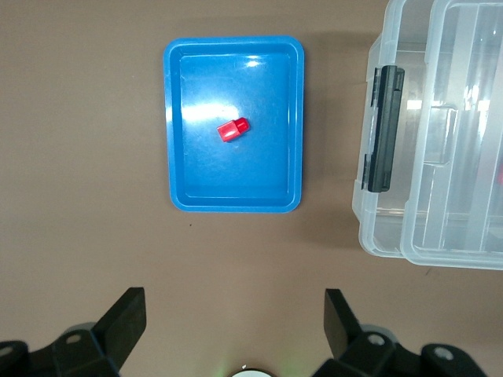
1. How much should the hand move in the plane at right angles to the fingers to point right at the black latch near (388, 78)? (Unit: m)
0.20 m to the right / 0.20 m up
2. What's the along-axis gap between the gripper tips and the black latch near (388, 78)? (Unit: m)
around 0.27 m
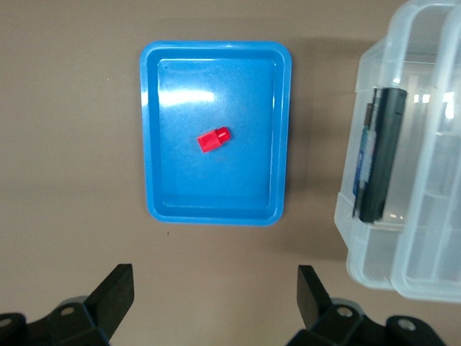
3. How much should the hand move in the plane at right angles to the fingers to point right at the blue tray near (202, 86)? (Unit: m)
0.05 m to the left / 0.20 m up
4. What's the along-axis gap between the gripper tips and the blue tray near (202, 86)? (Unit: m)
around 0.37 m
